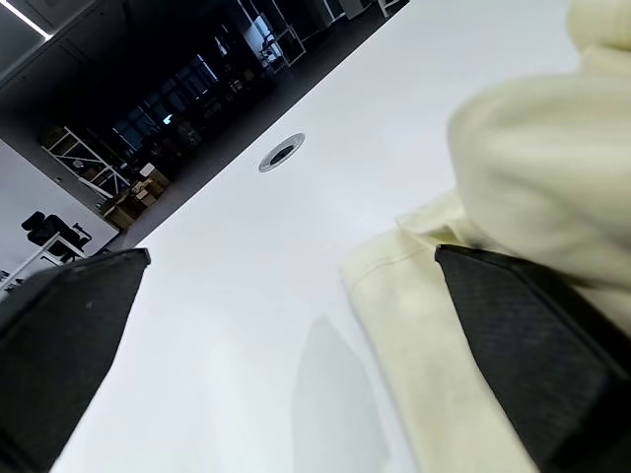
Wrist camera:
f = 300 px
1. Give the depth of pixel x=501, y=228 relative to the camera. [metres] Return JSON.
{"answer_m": 0.075}
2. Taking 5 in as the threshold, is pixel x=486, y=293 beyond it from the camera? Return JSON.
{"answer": false}
